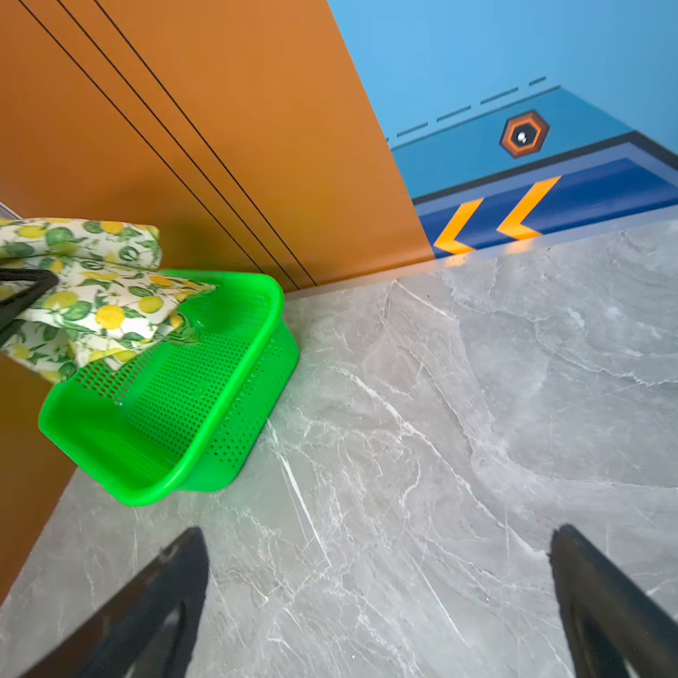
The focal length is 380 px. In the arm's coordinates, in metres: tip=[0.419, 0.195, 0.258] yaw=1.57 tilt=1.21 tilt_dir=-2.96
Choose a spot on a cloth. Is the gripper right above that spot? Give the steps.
Cloth: at (106, 314)
Going straight down, the gripper lands at: (527, 622)
Gap right in the image ≈ -0.291 m
Gap up in the image ≈ 0.216 m
Image right, in the arm's axes = (cos(yaw), sin(yaw)) = (cos(1.57), sin(1.57)) = (0.001, 1.000)
Image up, in the arm's axes = (-sin(yaw), cos(yaw)) = (-1.000, 0.001)
Move = gap right × image right + gap up × image up = -0.291 × (0.001, 1.000) + 0.216 × (-1.000, 0.001) = (-0.216, -0.291) m
Target = tip + move = (0.419, 0.195) + (-0.216, -0.291) = (0.203, -0.096) m
Length of the move = √((-0.216)² + (-0.291)²) = 0.362 m
Lined up (within 0.02 m)? 0.362 ≥ 0.02, so no
